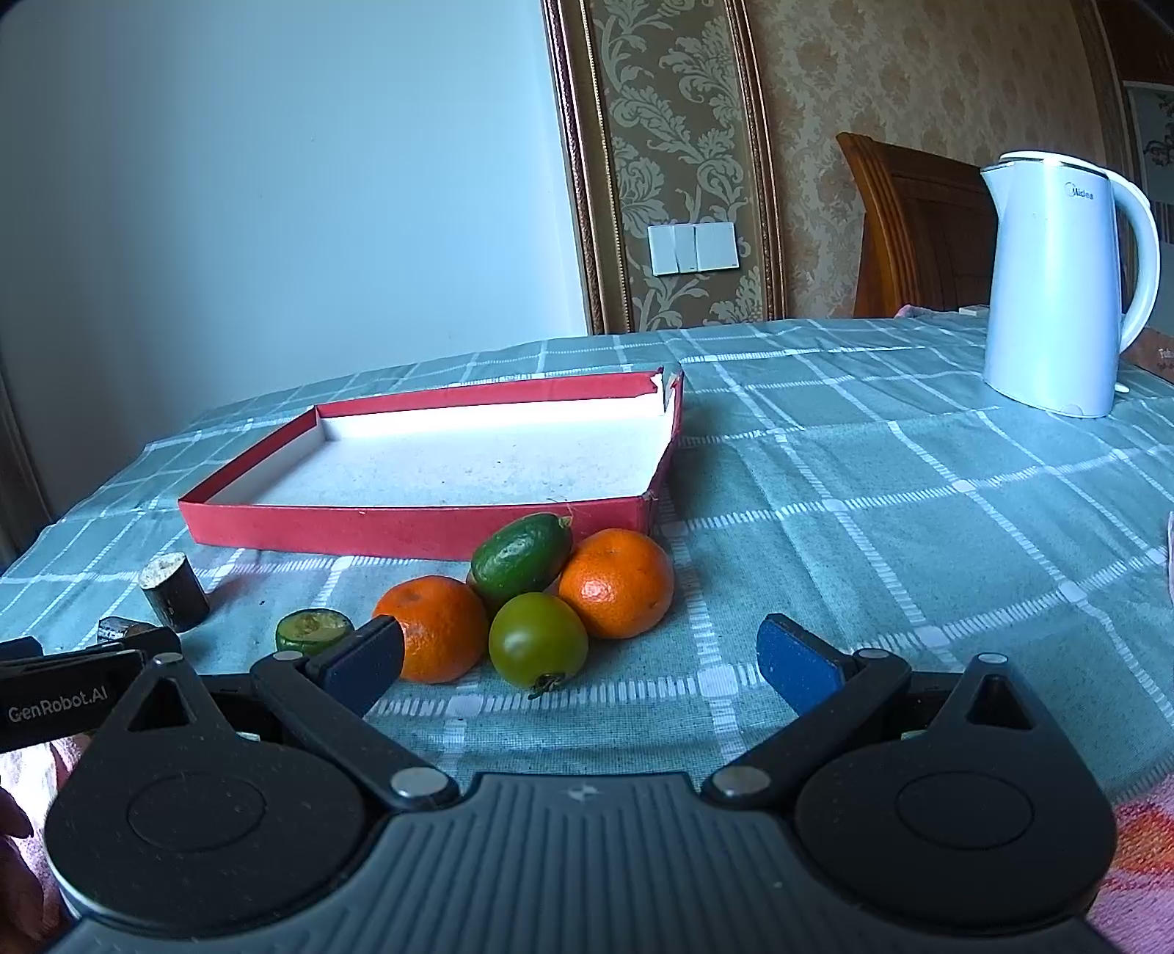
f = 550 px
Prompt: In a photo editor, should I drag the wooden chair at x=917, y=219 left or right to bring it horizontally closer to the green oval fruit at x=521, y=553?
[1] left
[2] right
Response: [1] left

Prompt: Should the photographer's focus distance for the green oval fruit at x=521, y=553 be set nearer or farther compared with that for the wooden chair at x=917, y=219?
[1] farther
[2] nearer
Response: [2] nearer

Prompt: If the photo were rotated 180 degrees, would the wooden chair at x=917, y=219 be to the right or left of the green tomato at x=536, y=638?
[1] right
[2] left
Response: [2] left

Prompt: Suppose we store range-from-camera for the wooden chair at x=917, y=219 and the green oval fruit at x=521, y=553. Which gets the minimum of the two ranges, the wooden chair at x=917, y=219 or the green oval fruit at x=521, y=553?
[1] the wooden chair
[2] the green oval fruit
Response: [2] the green oval fruit

